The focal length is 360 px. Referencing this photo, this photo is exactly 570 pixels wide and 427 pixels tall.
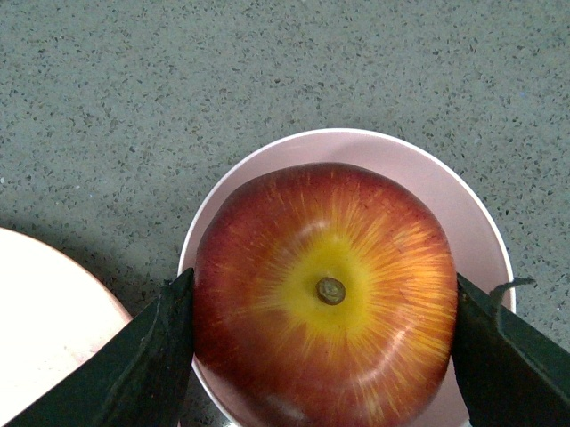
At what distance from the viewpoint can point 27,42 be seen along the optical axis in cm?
20.6

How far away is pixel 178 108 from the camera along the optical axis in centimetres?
19.5

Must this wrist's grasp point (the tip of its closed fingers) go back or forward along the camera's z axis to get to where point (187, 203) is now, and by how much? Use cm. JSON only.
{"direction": "forward", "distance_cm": 7.7}

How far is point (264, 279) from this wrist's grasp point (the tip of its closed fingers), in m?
0.026

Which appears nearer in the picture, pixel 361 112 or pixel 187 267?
pixel 187 267

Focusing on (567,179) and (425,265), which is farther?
(567,179)

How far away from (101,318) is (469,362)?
132 millimetres

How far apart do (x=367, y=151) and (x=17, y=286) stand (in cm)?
15.8

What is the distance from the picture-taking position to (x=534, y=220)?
0.181 meters

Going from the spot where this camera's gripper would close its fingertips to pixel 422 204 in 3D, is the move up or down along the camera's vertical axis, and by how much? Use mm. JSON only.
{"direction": "up", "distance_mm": 22}

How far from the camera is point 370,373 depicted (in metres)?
0.075

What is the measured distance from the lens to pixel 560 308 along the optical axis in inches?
6.67

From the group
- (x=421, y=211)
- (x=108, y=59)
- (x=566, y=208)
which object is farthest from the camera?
(x=108, y=59)

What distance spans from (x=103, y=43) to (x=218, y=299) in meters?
0.196

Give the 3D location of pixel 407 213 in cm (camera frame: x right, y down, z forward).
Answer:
(3.0, -0.1, 8.5)

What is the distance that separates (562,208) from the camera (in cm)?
18.2

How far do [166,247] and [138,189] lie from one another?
3.5cm

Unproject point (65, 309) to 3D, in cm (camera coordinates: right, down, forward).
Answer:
(-9.3, 3.8, 14.9)

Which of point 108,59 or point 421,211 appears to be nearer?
point 421,211

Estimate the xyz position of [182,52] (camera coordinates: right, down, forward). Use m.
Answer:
(-0.059, -0.097, 0.206)

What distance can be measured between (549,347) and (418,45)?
192 mm

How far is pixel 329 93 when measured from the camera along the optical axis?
19.9cm

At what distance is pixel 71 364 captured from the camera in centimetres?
15.0

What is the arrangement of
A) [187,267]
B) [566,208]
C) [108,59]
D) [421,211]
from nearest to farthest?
[421,211] < [187,267] < [566,208] < [108,59]

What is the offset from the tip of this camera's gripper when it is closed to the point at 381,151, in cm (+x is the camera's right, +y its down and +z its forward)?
(2.8, -4.5, 3.6)

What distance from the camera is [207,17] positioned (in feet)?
0.699
